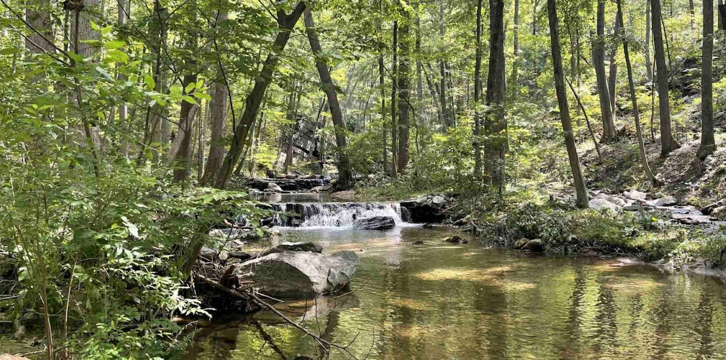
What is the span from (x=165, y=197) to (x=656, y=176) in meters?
16.2

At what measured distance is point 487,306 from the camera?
5.90 m

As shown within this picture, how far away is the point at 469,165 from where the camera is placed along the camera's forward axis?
49.5 ft

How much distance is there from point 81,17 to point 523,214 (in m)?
9.23

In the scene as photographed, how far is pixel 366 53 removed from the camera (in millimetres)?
5020

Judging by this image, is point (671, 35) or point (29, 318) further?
point (671, 35)

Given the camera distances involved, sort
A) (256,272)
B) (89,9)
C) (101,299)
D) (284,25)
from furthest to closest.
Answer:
1. (256,272)
2. (284,25)
3. (89,9)
4. (101,299)

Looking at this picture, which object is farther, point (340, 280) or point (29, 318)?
point (340, 280)

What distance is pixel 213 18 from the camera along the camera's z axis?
494cm

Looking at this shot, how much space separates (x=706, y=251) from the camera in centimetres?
777

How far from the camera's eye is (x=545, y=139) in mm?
22500

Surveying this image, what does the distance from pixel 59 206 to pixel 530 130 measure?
15.0 meters

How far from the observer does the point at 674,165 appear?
1545 centimetres

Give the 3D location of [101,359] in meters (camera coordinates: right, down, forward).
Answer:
(-1.30, 0.90, 2.45)

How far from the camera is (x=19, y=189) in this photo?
2.30m

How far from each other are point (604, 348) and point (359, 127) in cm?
4485

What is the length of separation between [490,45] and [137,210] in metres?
13.5

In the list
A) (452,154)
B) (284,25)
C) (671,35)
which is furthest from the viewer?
(671,35)

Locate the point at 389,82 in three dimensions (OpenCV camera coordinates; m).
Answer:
(1.34, -4.85, 24.39)

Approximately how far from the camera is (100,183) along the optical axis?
8.09 ft

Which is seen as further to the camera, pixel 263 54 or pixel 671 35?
pixel 671 35

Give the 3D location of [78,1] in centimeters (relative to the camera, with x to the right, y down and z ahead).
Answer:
(-165, -103, 284)

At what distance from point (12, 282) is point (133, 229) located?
2285 mm
